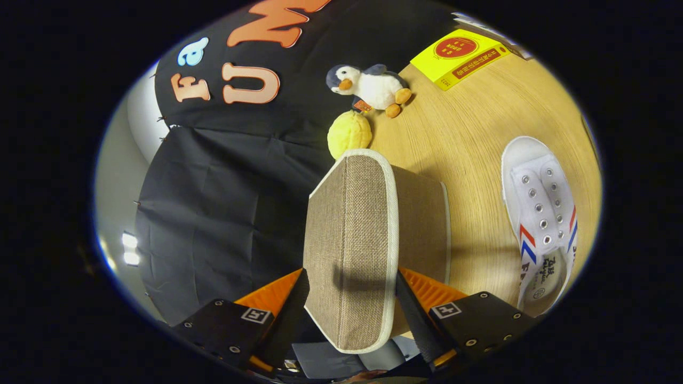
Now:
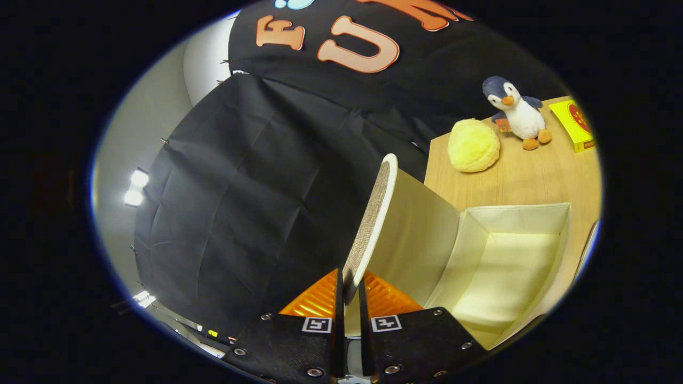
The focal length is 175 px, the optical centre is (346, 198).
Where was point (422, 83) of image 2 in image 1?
[309, 96]
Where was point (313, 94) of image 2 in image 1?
[235, 132]
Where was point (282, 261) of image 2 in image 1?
[255, 279]
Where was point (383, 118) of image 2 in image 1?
[296, 135]
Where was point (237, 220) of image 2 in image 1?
[209, 253]
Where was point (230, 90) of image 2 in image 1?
[172, 147]
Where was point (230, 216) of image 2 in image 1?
[203, 252]
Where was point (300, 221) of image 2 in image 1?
[257, 242]
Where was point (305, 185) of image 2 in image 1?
[251, 211]
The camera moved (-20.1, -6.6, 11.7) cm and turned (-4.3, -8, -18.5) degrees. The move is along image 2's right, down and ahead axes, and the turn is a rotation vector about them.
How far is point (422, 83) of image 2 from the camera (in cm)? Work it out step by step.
Match in image 1: (309, 96)
Lens distortion: too large to triangulate
Depth ≈ 50.6 cm
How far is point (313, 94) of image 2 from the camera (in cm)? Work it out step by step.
Match in image 1: (235, 132)
Lens distortion: too large to triangulate
Depth ≈ 80.2 cm
